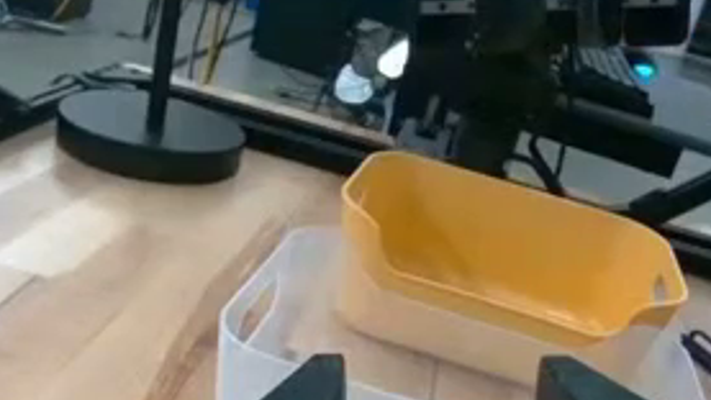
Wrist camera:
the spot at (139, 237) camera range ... 0.520 m
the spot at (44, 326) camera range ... 0.417 m
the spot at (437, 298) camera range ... 0.440 m
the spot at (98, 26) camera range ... 3.507 m
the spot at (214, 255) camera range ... 0.522 m
